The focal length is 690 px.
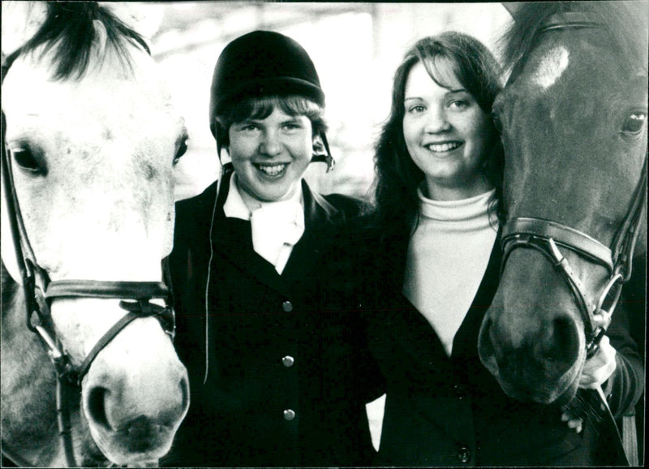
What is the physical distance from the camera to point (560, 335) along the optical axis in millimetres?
2943

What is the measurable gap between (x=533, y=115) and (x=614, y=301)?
2.96 feet

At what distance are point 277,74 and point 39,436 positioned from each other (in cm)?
185

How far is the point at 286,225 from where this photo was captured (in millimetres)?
3020

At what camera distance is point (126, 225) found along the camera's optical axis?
8.95ft

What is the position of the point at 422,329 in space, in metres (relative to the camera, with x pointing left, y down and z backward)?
(-0.43, 0.42, -3.03)

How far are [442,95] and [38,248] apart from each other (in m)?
1.78

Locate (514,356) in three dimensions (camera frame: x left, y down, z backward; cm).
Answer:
(-81, 52, -296)

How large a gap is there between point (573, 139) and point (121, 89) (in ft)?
6.20

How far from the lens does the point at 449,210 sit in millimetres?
3062

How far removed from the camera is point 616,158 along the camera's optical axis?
296 centimetres

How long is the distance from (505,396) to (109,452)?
168cm

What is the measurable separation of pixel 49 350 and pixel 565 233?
222 centimetres

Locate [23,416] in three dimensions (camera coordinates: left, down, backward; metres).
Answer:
(1.28, 0.77, -2.94)

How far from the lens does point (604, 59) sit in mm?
2953

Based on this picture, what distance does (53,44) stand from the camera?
9.22ft

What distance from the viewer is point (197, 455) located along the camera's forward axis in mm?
3021

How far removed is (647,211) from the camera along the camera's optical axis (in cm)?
308
